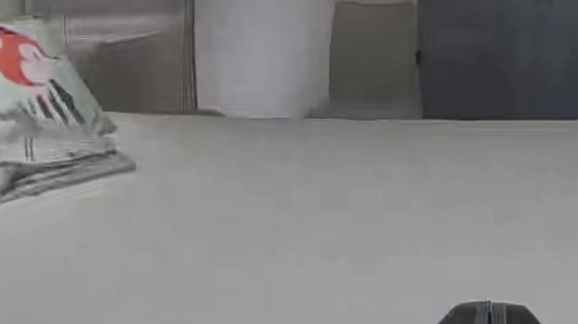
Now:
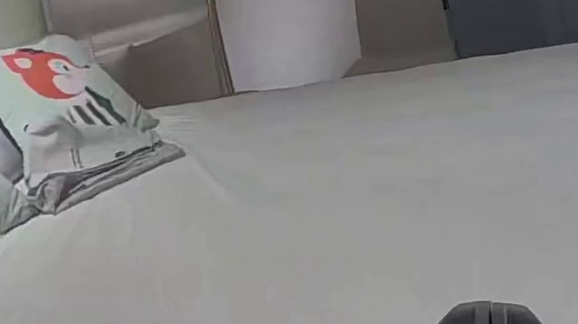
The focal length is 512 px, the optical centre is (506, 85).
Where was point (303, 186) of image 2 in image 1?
[248, 227]
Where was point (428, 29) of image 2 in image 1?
[399, 81]
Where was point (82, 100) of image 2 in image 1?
[45, 91]
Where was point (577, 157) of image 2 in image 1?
[523, 243]
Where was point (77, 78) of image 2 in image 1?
[45, 68]
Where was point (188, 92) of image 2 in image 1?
[151, 102]
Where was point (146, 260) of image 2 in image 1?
[82, 273]
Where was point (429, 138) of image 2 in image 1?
[380, 198]
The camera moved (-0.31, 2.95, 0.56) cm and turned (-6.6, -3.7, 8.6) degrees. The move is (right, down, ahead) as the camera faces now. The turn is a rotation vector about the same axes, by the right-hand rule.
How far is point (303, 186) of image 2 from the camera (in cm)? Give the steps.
Match in image 1: (248, 227)
Lens distortion: too large to triangulate
Depth by eye: about 68.9 cm
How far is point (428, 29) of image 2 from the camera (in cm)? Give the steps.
Match in image 1: (399, 81)
Lens distortion: small
Without the rotation = (399, 81) rotated by (6.6, 3.7, -8.6) degrees = (429, 36)
Shift in y = 36 - 29 = 7 px, too small to triangulate
Depth by eye: about 211.8 cm
